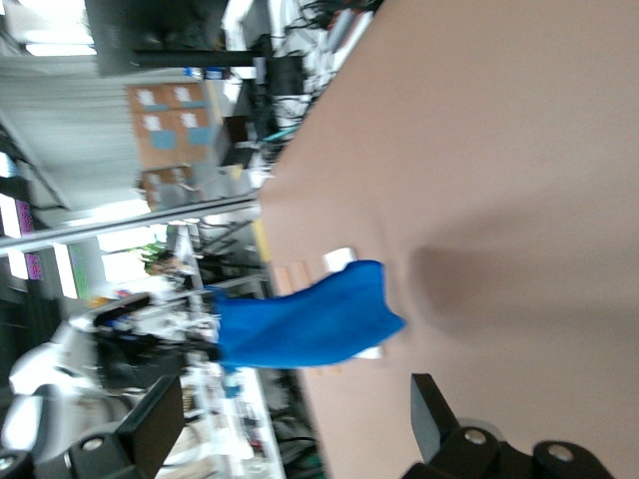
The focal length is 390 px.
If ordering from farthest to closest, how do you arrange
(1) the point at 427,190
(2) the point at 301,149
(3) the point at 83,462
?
(2) the point at 301,149, (1) the point at 427,190, (3) the point at 83,462

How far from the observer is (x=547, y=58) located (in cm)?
38.0

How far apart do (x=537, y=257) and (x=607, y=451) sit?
214 millimetres

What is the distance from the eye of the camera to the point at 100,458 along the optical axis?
0.322ft

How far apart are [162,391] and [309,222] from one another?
34.57 inches

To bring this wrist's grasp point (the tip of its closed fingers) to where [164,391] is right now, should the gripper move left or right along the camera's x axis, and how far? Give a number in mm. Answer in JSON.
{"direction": "left", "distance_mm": 45}

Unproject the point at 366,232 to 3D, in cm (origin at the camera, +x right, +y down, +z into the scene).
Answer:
(8.7, -1.8, 75.1)

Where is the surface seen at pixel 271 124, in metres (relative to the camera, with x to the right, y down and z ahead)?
(-0.141, -0.323, 1.066)

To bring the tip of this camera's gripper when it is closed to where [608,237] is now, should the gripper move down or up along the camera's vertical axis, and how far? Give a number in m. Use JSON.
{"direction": "up", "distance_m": 0.064}

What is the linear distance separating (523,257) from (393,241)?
0.828ft

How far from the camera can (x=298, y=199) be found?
3.416 ft

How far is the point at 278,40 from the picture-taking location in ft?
3.065

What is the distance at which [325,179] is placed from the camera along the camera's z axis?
865 millimetres

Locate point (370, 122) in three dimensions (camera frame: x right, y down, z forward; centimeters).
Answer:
(8.4, -20.5, 66.4)

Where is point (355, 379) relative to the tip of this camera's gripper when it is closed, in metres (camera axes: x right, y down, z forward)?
(0.092, 0.275, 0.766)

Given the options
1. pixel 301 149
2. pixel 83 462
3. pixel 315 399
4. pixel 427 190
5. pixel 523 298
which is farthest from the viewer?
pixel 315 399

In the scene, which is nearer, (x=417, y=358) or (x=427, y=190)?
(x=427, y=190)

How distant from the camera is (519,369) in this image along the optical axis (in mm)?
489

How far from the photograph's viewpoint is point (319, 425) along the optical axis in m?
1.245

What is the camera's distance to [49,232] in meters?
1.149

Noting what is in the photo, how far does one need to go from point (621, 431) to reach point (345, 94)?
0.629m

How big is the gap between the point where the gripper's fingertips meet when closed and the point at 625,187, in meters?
0.347

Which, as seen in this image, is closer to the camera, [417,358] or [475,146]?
[475,146]

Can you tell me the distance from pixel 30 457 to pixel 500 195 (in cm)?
47.9

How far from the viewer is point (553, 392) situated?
1.479 ft

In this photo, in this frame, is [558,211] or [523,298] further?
[523,298]

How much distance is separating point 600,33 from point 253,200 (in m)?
1.142
